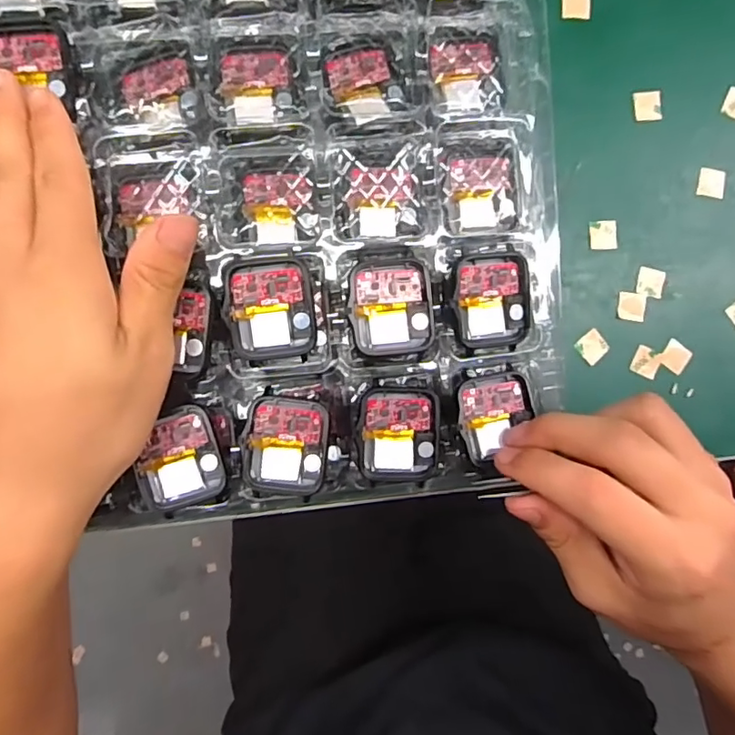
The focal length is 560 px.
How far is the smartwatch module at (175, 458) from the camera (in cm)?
24.6
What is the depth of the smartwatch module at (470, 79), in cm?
26.0
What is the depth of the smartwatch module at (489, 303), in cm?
25.9
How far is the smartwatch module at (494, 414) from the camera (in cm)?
26.3
